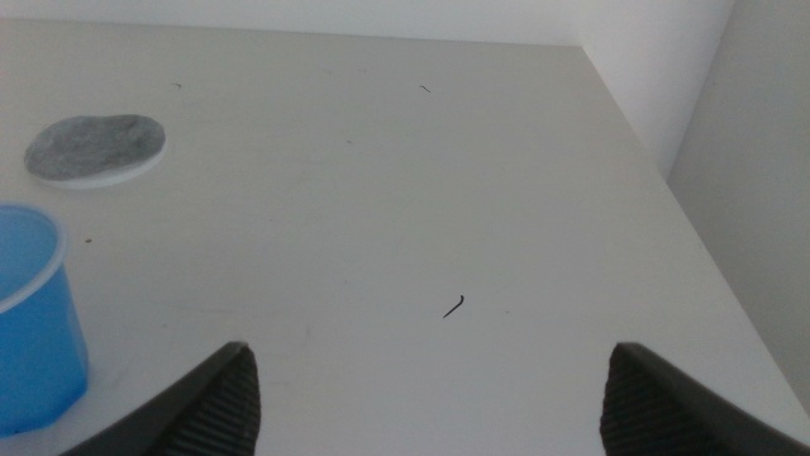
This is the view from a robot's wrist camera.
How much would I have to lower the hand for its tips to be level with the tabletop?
11.3 cm.
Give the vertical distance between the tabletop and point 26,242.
6.1 cm.
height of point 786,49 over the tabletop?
4.7 cm.
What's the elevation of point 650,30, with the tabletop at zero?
2.1 cm.
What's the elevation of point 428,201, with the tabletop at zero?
0.0 cm.
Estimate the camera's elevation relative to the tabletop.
21.1 cm.
